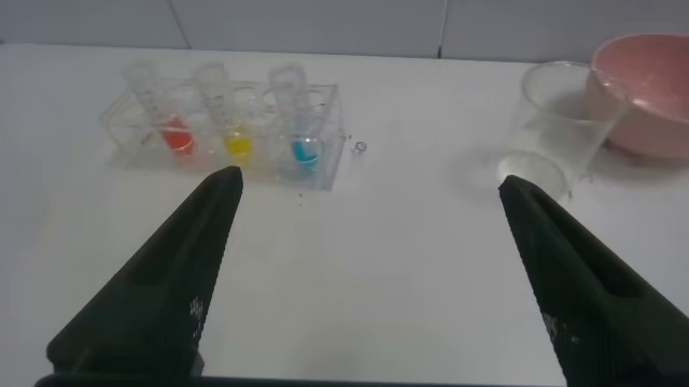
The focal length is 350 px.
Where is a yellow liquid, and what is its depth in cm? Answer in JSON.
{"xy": [238, 143], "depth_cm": 35.3}
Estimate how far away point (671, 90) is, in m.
0.368
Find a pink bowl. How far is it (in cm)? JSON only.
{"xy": [644, 59], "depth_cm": 37.4}
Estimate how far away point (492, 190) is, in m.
0.346
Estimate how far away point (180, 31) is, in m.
0.544
